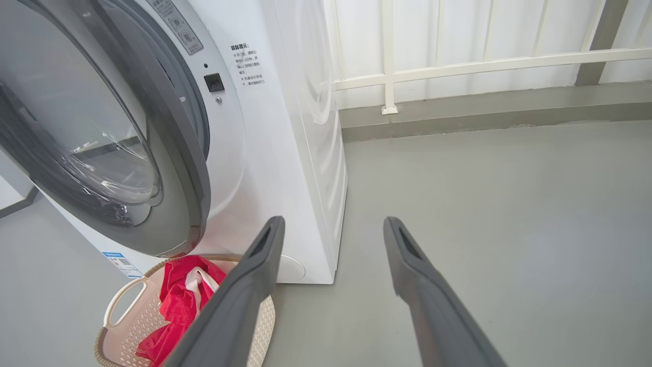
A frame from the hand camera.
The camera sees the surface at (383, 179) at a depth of 94 centimeters.
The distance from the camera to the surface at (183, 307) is 45 centimeters.
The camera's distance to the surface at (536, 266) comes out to 55 centimeters.
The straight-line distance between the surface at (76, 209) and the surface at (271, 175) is 38 centimeters.
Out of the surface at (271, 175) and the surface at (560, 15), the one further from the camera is the surface at (560, 15).
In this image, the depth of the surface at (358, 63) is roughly 116 centimeters.
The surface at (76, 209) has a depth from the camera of 45 centimeters.
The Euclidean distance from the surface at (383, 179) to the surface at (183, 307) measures 74 centimeters.
